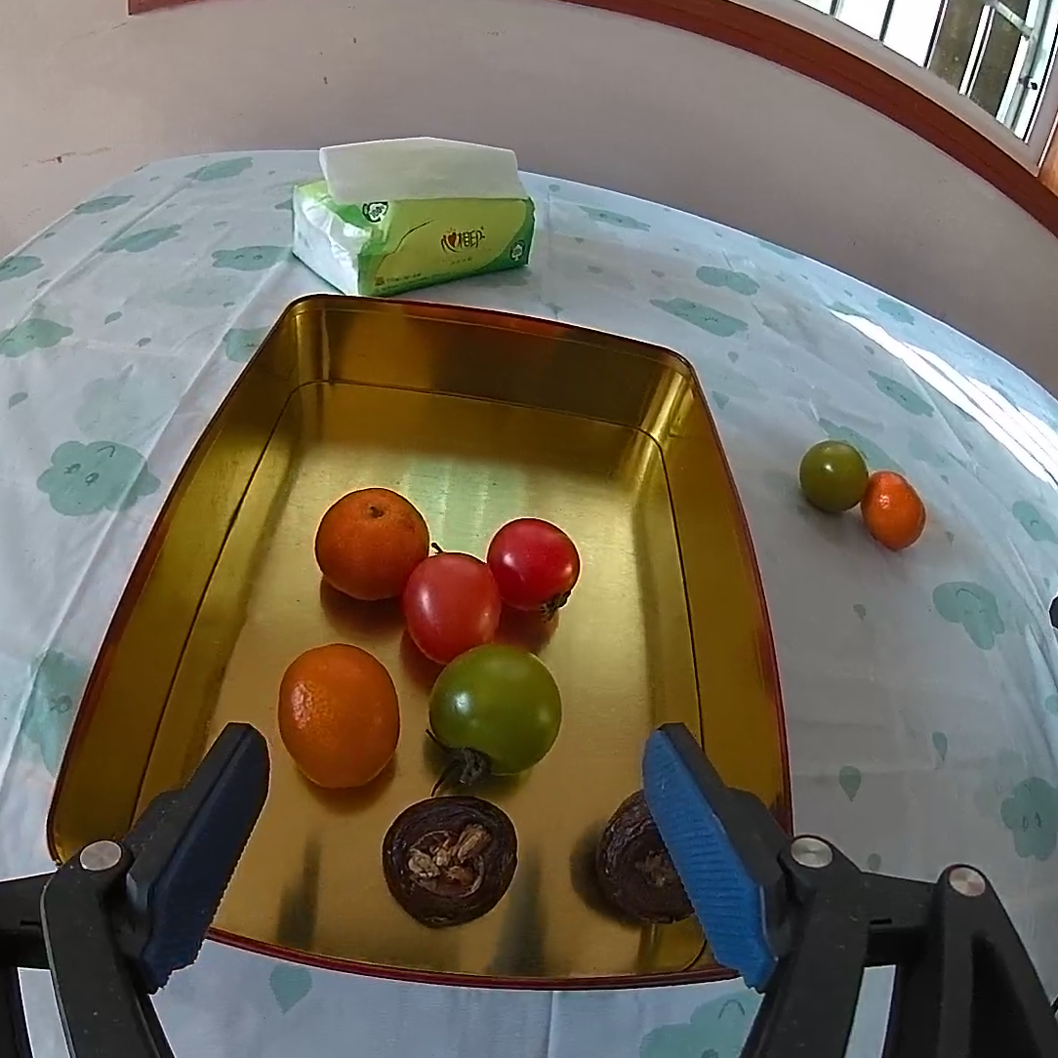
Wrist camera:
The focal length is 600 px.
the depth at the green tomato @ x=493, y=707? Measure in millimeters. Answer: 154 mm
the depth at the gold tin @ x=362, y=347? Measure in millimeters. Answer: 253 mm
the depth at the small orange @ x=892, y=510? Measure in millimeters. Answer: 237 mm
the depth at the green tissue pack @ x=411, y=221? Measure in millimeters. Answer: 300 mm
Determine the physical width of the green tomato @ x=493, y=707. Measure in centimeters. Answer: 3.7 cm
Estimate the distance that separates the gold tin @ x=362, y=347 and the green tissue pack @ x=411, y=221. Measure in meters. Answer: 0.111 m
